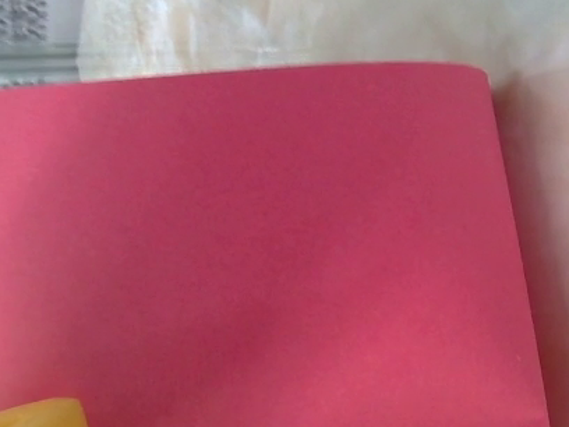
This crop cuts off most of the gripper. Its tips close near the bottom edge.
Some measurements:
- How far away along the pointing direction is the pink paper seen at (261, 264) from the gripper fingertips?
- 1 inch
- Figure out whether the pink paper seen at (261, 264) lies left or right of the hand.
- left
